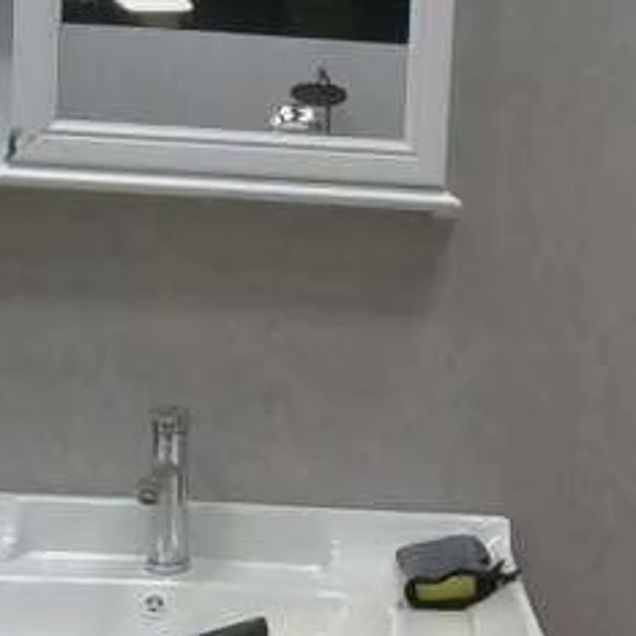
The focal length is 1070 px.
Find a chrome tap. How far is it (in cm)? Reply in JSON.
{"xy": [165, 484], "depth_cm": 120.7}
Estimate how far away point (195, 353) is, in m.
1.28
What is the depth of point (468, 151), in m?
1.28
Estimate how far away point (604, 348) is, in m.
1.31
